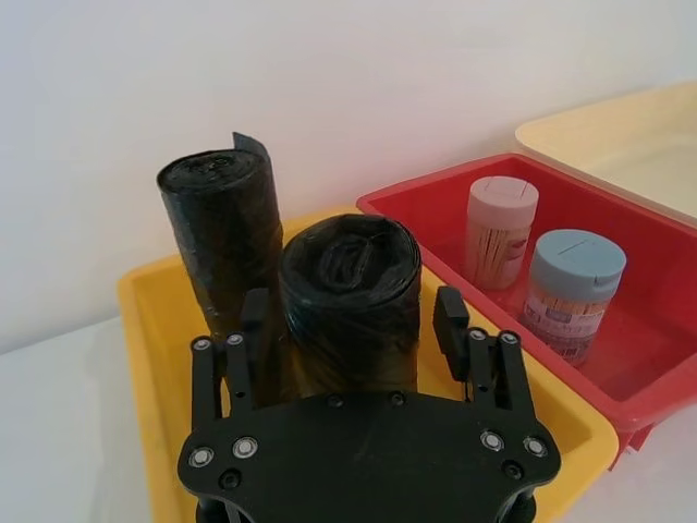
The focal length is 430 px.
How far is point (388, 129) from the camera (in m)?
0.412
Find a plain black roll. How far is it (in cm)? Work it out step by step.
Pixel: (218, 233)
Edges: (183, 260), (281, 228)
Size in pixels = √((281 - 183)² + (260 - 228)²) = 103 px
True size ≈ 4.9 cm
Distance from the camera = focal length · true size / size in pixels = 430 · 4.9 / 103 = 20.5 cm
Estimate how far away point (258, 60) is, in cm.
32.4
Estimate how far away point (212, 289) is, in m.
0.210
